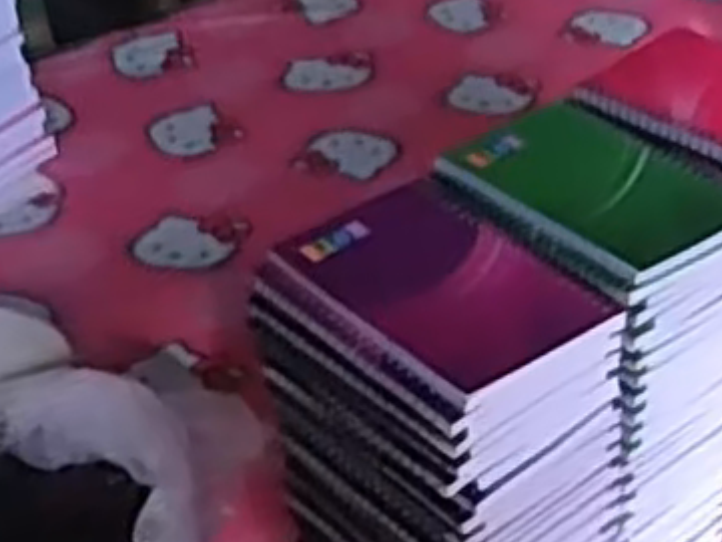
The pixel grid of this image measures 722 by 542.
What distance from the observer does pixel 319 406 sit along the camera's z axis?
587 millimetres

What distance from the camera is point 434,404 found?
506 mm

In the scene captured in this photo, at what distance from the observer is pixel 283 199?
1156 millimetres

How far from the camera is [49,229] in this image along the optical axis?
3.782ft

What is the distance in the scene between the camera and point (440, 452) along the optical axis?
0.514m

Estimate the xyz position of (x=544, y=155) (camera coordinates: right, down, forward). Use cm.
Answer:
(8.5, -5.4, 63.0)

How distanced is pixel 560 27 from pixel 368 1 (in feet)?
0.688

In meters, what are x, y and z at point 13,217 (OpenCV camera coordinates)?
(-0.274, -0.042, 1.170)

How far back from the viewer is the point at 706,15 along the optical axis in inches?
53.55

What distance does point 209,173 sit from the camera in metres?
1.206

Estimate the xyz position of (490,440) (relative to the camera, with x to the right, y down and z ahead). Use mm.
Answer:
(49, 64, 512)

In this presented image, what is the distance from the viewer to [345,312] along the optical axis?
54.4 centimetres

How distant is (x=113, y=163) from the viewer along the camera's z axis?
1.226 metres

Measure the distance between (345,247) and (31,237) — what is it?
0.610 metres

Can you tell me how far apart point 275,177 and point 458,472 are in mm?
699
